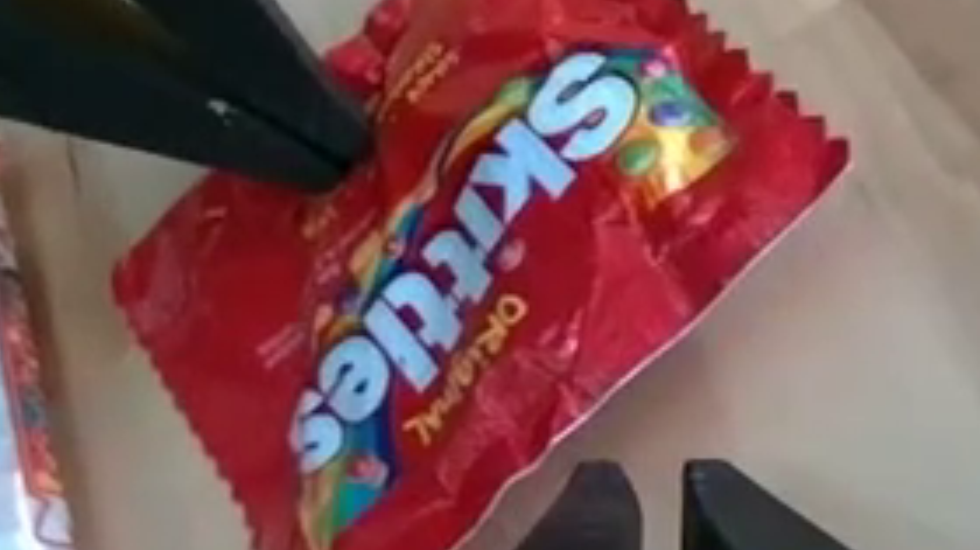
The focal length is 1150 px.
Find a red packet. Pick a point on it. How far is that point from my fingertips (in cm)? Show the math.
Where the fingertips would meet: at (684, 528), depth ≈ 10.9 cm
Red packet: at (393, 324), depth ≈ 13.5 cm
Forward = object depth - fingertip depth = 13.5 - 10.9 = 2.6 cm
Right of the fingertips ≈ -3.2 cm
Down from the fingertips ≈ -2.0 cm
Straight-line distance = sqrt(forward^2 + right^2 + down^2) = sqrt(2.6^2 + (-3.2)^2 + (-2.0)^2) = 4.6 cm
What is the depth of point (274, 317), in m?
0.145
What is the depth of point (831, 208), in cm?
12.4
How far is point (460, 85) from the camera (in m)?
0.140
